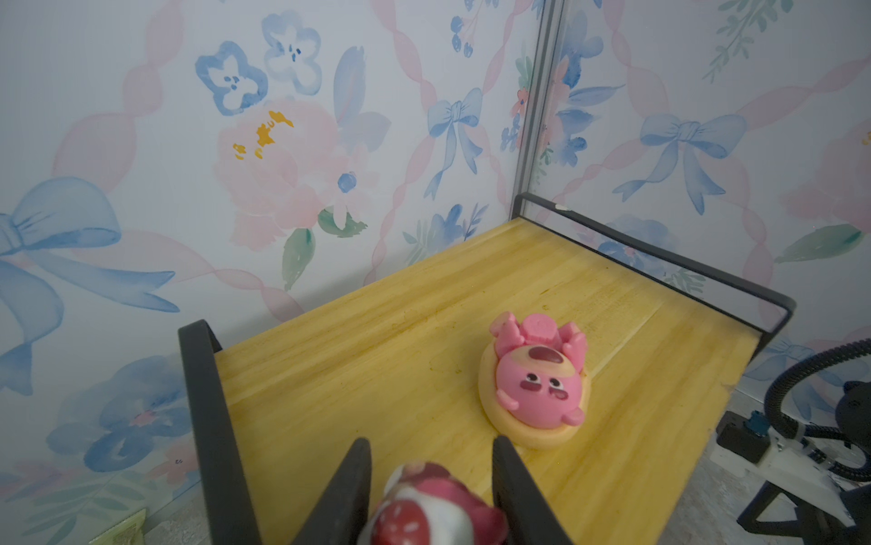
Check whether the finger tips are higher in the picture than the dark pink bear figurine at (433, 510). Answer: yes
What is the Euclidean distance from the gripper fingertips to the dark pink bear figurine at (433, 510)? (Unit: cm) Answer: 2.6 centimetres
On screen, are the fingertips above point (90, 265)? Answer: no
